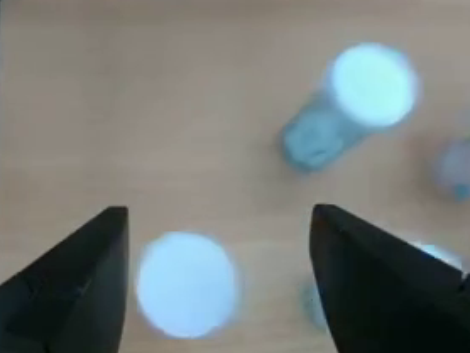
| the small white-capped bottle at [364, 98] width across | 2.2 centimetres |
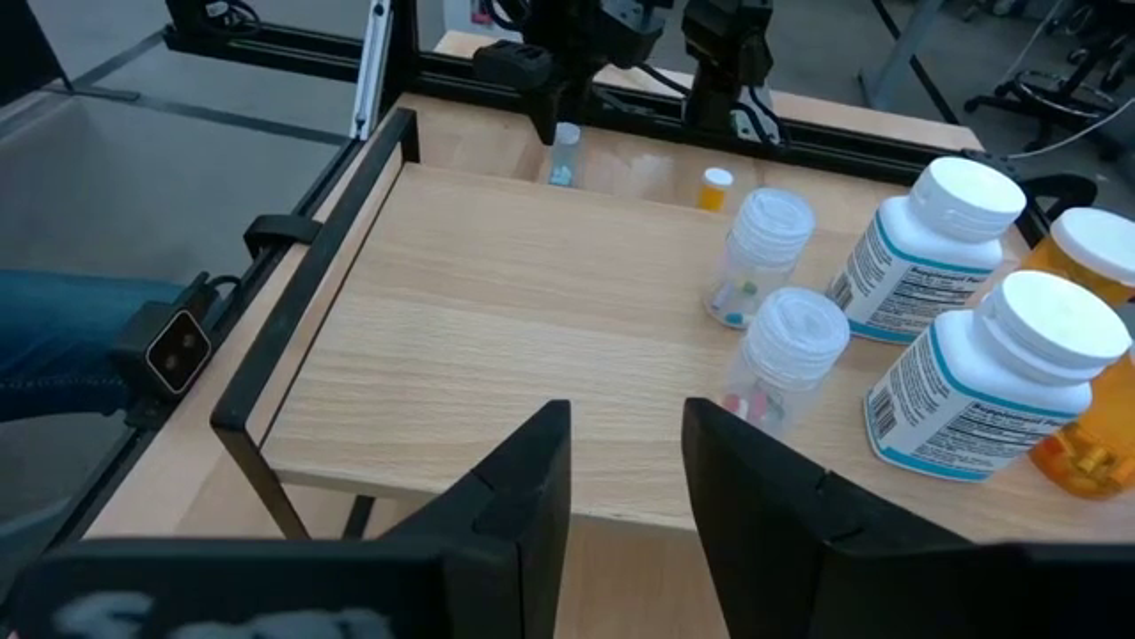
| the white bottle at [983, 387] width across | 5.4 centimetres |
